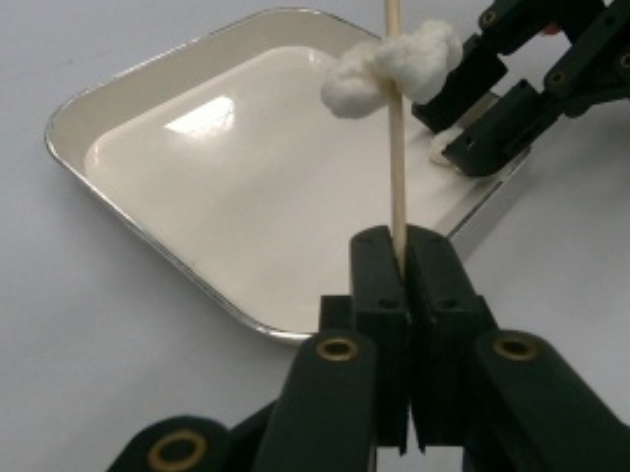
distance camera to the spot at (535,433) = 5.3cm
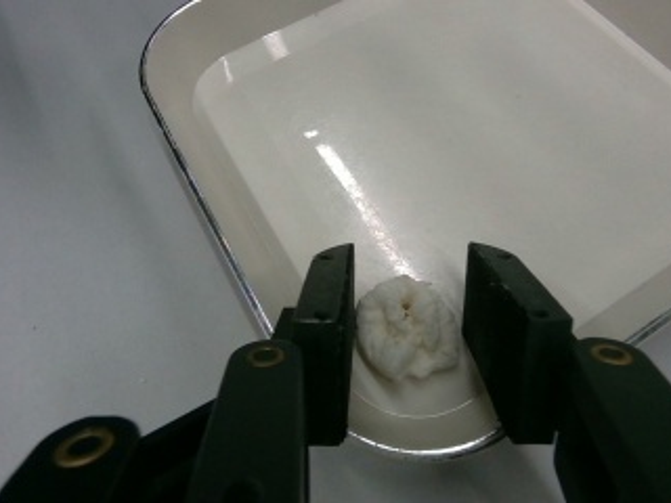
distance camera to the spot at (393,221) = 12.3cm
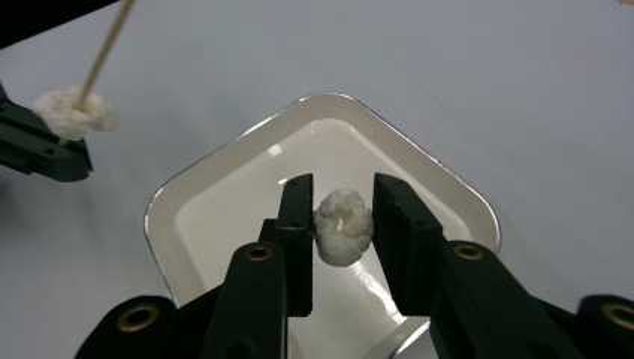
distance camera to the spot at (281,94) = 25.5cm
